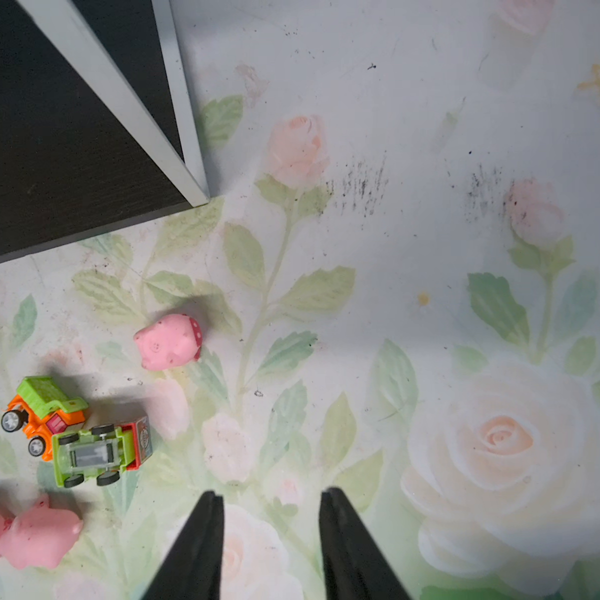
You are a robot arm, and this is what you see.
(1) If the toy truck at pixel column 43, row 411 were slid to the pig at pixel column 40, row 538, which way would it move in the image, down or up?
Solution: down
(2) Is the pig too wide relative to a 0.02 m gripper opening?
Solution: yes
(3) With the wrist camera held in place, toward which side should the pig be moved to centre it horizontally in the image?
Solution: right
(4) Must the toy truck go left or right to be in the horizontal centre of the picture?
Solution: right
